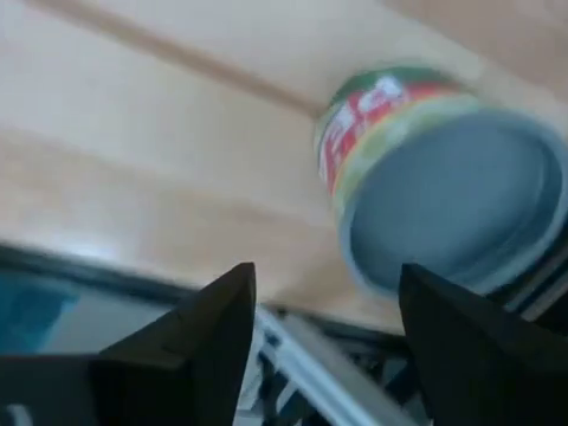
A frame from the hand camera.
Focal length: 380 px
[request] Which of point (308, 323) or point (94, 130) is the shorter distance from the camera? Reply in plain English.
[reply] Point (94, 130) is closer.
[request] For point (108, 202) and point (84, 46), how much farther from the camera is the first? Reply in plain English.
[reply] Point (108, 202) is 33 mm farther back.
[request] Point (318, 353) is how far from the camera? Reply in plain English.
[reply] It's roughly 206 mm from the lens.
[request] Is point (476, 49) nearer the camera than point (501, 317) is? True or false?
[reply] false
